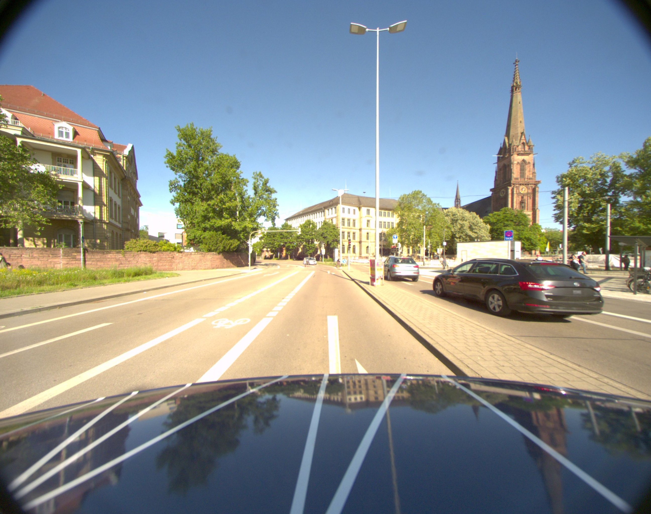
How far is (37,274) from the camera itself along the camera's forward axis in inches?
469

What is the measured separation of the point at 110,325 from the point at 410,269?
13.2 metres

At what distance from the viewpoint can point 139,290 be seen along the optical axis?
12.0 meters

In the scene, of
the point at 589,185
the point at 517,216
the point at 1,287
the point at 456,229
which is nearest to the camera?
the point at 1,287

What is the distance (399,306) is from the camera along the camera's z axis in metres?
6.92

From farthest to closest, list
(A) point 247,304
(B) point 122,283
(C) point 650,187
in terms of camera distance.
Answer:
(C) point 650,187 > (B) point 122,283 > (A) point 247,304

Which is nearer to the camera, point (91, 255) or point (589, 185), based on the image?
point (91, 255)

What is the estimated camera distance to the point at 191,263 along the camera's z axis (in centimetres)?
2750

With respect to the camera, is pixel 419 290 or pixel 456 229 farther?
pixel 456 229

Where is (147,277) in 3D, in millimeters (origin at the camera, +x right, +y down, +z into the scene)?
(-13237, 1291, 16851)

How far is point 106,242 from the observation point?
3010 cm

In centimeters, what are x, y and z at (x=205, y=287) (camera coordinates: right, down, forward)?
(-748, 171, 1408)

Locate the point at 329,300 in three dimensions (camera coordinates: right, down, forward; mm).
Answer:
(110, 1593, 8866)

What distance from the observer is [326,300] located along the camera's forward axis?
28.9 ft

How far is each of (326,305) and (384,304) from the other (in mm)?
2029

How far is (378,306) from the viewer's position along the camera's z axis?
729cm

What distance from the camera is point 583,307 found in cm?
454

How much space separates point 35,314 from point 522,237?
101140mm

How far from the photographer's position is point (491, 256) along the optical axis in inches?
707

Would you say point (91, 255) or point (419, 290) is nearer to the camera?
point (419, 290)

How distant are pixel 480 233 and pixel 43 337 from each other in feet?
248

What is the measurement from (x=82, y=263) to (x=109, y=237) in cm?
1339

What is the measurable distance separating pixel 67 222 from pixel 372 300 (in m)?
39.3
